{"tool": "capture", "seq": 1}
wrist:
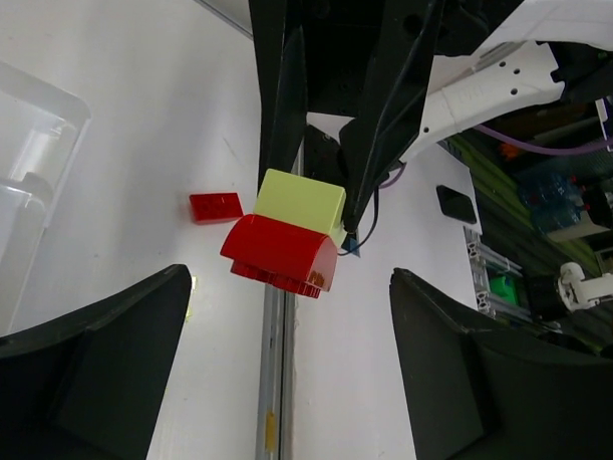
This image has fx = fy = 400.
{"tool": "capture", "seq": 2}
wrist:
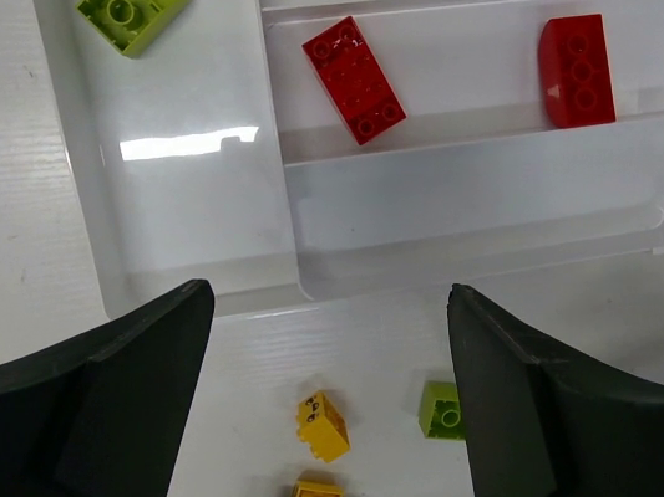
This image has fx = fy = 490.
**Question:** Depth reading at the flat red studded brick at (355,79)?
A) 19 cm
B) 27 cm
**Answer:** B

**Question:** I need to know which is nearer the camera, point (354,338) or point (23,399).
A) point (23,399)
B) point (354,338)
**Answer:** A

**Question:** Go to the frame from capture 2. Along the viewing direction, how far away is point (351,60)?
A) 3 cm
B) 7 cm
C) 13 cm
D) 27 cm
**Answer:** D

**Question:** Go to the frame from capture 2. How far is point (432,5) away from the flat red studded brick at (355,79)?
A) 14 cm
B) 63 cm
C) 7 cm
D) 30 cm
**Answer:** C

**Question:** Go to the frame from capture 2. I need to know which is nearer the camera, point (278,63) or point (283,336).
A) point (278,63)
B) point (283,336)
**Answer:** A

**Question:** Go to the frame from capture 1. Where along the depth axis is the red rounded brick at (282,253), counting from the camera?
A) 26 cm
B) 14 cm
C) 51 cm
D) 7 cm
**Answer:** B

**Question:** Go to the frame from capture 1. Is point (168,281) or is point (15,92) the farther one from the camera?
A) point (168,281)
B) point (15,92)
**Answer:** B

